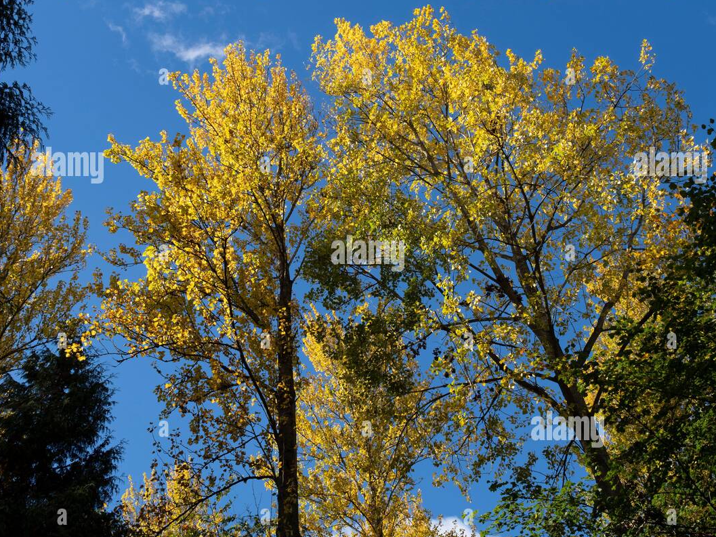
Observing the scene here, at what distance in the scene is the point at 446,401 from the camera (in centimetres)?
1236

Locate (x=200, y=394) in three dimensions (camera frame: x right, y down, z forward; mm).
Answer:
(-2744, 2192, 11444)

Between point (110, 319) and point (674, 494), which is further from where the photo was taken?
point (110, 319)

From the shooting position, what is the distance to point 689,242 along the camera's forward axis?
12129 millimetres

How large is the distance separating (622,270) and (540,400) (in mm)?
3166

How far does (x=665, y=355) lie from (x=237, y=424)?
689 cm

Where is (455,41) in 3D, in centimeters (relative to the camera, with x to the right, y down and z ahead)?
(202, -470, 1373)

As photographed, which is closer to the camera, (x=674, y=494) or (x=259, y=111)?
(x=674, y=494)

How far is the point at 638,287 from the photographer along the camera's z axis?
9.68m

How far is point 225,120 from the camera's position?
14.0m

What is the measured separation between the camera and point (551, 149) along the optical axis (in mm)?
11882

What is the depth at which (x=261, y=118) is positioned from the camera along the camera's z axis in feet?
45.7

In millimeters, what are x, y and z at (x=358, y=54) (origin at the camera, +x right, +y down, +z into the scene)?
(17, -4767, 14798)

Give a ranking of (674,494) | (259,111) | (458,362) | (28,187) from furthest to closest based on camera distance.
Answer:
(28,187) → (259,111) → (458,362) → (674,494)

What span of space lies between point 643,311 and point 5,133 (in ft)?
45.9

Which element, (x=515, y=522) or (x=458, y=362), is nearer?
(x=515, y=522)

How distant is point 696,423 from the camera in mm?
8542

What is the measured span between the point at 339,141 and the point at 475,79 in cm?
302

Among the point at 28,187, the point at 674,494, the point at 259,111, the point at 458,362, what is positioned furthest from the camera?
the point at 28,187

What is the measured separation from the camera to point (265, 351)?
11.7 m

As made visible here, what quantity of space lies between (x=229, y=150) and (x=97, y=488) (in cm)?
863

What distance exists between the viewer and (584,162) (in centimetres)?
1262

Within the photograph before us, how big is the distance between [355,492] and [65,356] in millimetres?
7805
